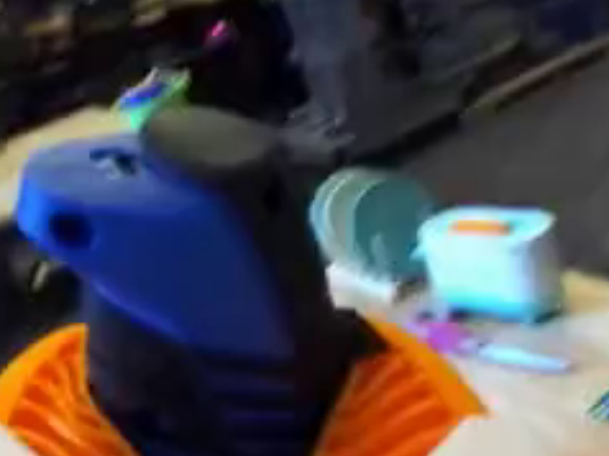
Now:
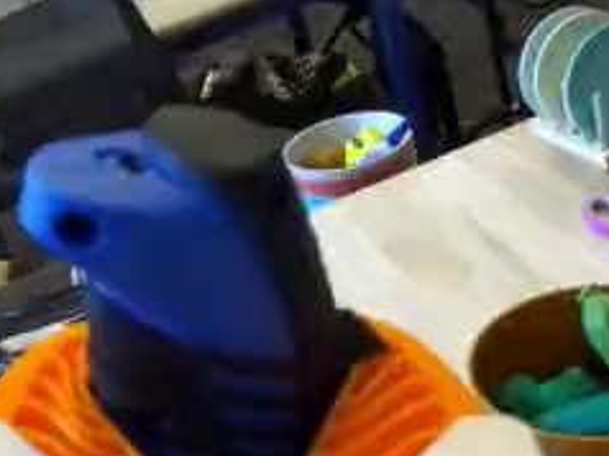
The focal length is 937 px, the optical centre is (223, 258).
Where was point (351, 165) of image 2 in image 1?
hidden
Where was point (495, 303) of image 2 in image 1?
hidden
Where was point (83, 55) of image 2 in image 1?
out of view
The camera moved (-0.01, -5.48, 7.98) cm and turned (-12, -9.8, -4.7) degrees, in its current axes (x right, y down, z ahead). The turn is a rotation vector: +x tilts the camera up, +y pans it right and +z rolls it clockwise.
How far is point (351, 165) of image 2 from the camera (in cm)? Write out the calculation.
In image 1: hidden, so can't triangulate
Estimated depth ≈ 104.9 cm
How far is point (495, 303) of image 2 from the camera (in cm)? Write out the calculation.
In image 1: hidden, so can't triangulate
Estimated depth ≈ 73.5 cm
